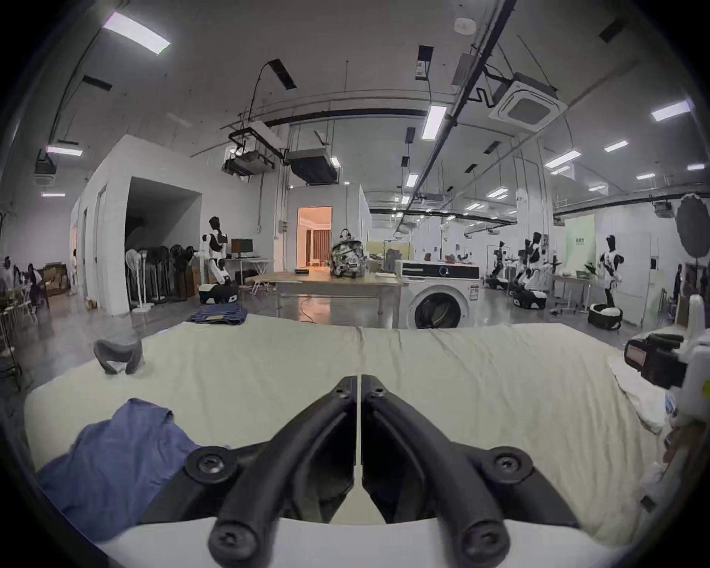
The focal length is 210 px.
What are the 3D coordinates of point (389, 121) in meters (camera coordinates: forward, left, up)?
(5.307, -1.067, 5.131)

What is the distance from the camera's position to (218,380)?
1.400 feet

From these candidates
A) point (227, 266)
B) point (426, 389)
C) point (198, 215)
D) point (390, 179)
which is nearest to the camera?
point (426, 389)

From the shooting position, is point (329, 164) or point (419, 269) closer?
point (419, 269)

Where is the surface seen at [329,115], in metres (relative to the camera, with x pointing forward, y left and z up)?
(3.288, 0.516, 3.354)

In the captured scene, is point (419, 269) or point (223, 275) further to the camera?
point (223, 275)

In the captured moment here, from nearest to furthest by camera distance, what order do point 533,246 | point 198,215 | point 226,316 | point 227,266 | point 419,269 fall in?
1. point 226,316
2. point 419,269
3. point 533,246
4. point 198,215
5. point 227,266

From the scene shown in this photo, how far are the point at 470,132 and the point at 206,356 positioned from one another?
26.502 ft

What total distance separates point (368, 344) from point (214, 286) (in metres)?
3.428

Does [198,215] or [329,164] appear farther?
[329,164]

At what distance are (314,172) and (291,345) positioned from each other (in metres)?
5.710

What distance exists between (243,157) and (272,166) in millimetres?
1022

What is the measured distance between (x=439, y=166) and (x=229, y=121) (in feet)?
25.653

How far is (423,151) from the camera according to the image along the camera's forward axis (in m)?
6.992

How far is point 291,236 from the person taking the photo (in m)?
6.511

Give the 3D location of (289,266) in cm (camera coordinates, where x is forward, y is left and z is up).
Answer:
(662.0, 213.0, 59.1)

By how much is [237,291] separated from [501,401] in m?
3.977

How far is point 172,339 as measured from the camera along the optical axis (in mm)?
570

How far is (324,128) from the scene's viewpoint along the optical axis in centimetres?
567.3

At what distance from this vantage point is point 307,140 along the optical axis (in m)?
6.222

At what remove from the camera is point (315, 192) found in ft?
20.633

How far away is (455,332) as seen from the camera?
829 mm

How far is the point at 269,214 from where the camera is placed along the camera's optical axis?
5728 millimetres
